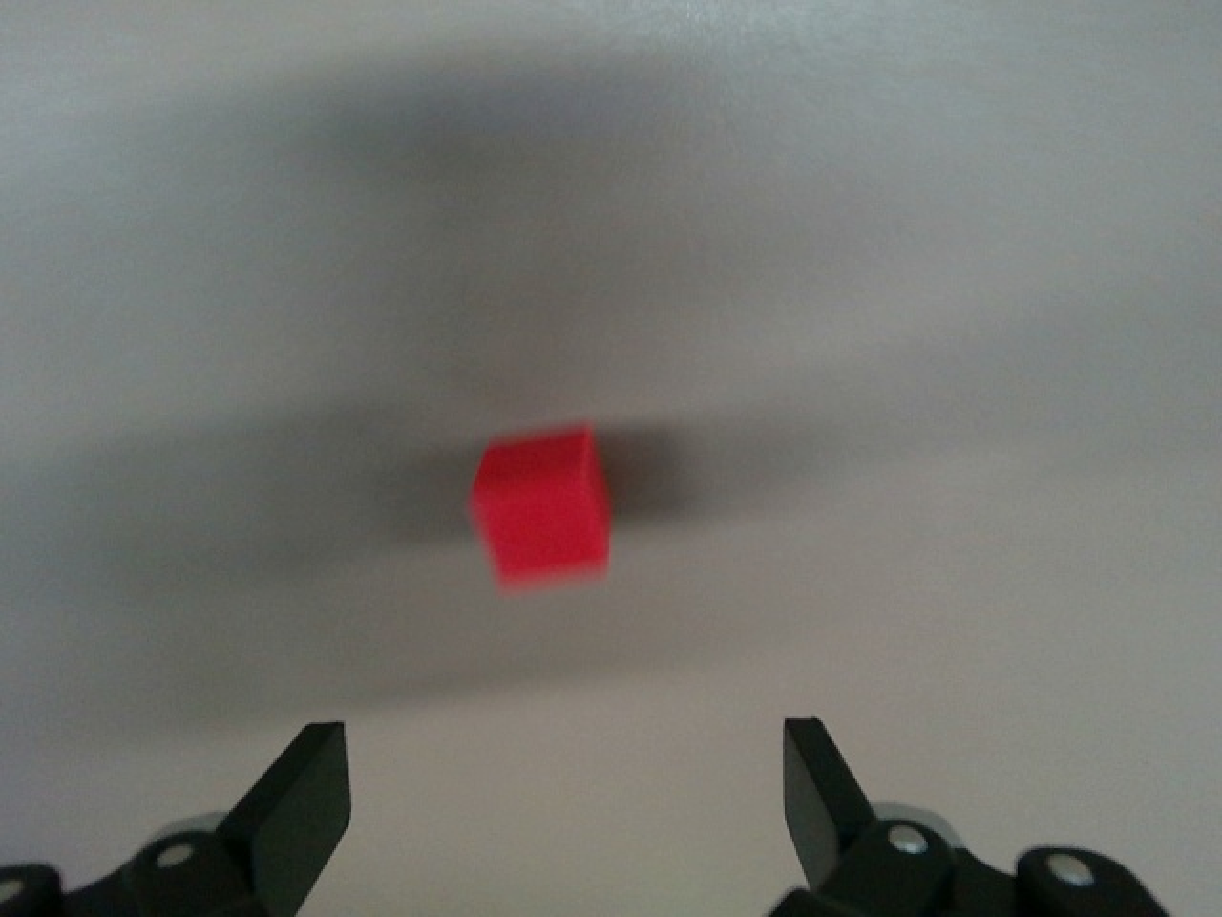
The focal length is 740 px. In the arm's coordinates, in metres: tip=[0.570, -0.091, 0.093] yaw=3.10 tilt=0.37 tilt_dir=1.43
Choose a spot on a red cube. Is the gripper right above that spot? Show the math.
Red cube: at (541, 505)
Going straight down, the gripper lands at: (586, 550)
Offset right in the image: about -0.013 m
Offset up in the image: about 0.016 m
Image right, in the arm's axes = (cos(yaw), sin(yaw)) = (cos(3.10), sin(3.10)) = (-0.999, 0.042)
Image up, in the arm's axes = (-sin(yaw), cos(yaw)) = (-0.042, -0.999)
Move = offset right * image right + offset up * image up = -0.013 * (-0.999, 0.042) + 0.016 * (-0.042, -0.999) = (0.012, -0.017) m
Goal = tip + move = (0.570, -0.091) + (0.012, -0.017) = (0.582, -0.108) m
Length of the move = sqrt(0.012^2 + (-0.017)^2) = 0.021 m
Lined up (within 0.02 m)? 0.021 >= 0.02, so no
